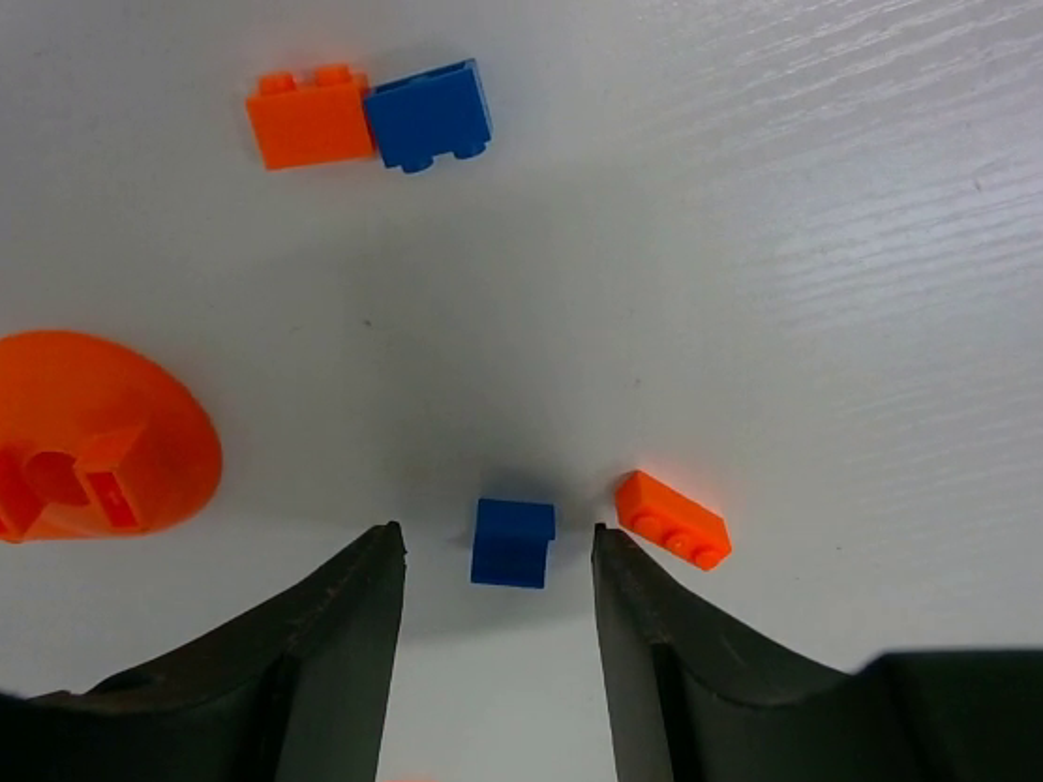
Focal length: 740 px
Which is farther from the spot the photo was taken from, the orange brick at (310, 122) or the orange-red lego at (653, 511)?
The orange-red lego.

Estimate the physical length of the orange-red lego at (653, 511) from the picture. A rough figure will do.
Roughly 24 mm.

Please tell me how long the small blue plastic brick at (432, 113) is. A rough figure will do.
Roughly 16 mm.

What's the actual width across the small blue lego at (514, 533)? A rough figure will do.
Roughly 14 mm.

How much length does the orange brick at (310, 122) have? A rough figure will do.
Roughly 16 mm.

